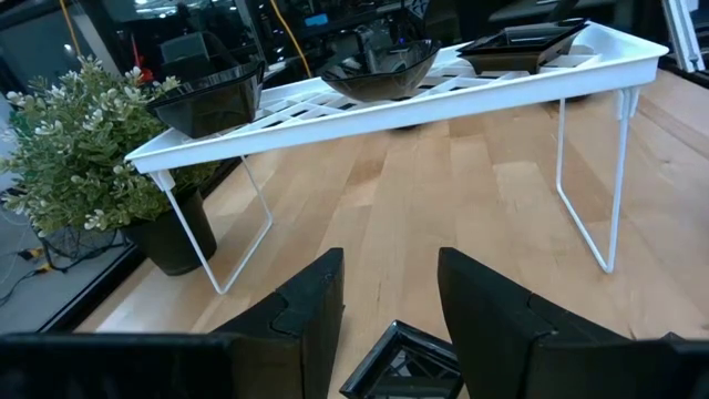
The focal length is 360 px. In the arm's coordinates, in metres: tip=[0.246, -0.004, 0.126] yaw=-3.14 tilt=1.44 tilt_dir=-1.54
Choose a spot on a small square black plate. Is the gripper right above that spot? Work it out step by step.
Small square black plate: pixel (404, 360)
Where the gripper would land: below the picture
Gap right in the picture: about -0.009 m
Gap up in the picture: about 0.070 m
Picture right, in the arm's axes = (cos(yaw), sin(yaw)) = (cos(-3.14), sin(-3.14)) = (-1.000, -0.002)
Picture up, in the arm's axes = (-sin(yaw), cos(yaw)) = (0.002, -1.000)
Move = gap right * picture right + gap up * picture up = -0.009 * (-1.000, -0.002) + 0.070 * (0.002, -1.000) = (0.009, -0.070) m
New position = tip + move = (0.246, -0.004) + (0.009, -0.070) = (0.255, -0.074) m
Length of the move = sqrt(0.009^2 + (-0.070)^2) = 0.071 m
Lined up (within 0.02 m)? 0.071 >= 0.02, so no
